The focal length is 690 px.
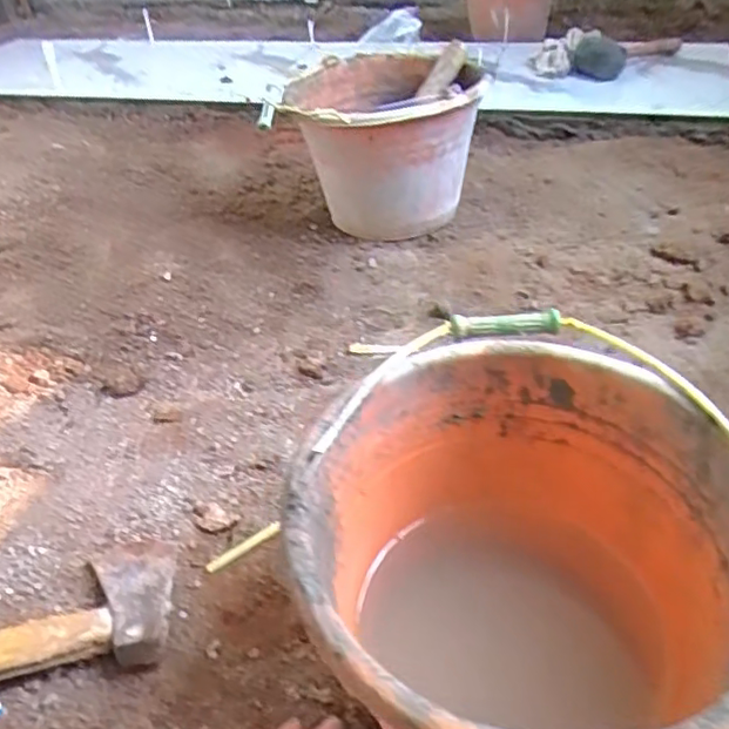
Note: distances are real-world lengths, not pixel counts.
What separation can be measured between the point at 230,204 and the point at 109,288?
0.292 m

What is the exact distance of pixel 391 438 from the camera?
495 mm

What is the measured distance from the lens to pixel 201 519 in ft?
2.017

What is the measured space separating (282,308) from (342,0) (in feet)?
4.431

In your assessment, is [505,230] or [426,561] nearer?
[426,561]

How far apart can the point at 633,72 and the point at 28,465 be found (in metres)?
1.432

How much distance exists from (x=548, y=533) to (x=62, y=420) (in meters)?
0.508

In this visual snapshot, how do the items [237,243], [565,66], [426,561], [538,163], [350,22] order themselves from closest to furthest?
[426,561] < [237,243] < [538,163] < [565,66] < [350,22]

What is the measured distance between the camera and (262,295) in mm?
895

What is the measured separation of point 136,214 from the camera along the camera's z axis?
3.650 feet

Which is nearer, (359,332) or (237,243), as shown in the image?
(359,332)

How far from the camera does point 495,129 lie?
132.1 centimetres

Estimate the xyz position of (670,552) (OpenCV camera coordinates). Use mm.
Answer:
(207, 127, 464)

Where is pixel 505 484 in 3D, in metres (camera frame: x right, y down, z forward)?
(0.110, 0.094, 0.538)

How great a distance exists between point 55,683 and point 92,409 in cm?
30.9

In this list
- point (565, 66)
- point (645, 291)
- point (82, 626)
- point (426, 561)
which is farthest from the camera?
point (565, 66)

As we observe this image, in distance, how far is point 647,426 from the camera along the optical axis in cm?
46.2

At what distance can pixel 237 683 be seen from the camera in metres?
0.502

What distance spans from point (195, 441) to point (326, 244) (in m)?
0.405

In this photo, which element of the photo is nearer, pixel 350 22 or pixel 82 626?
pixel 82 626

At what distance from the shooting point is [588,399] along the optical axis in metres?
0.488

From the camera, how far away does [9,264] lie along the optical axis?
100.5 cm

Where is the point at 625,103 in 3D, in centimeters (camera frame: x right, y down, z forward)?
(51.3, -51.3, 135.4)
